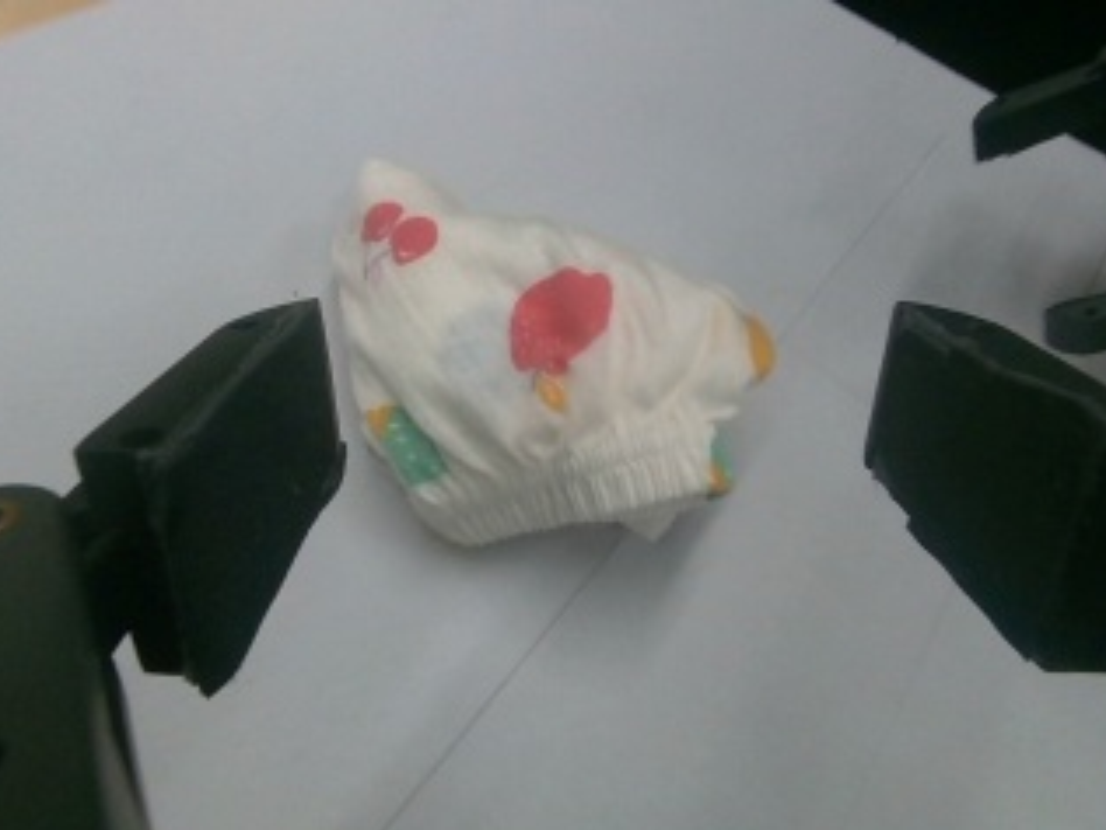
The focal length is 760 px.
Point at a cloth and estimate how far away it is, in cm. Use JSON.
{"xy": [558, 365], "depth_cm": 19.5}
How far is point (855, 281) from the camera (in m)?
0.311
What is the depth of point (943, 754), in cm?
21.5
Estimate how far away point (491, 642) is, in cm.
20.5
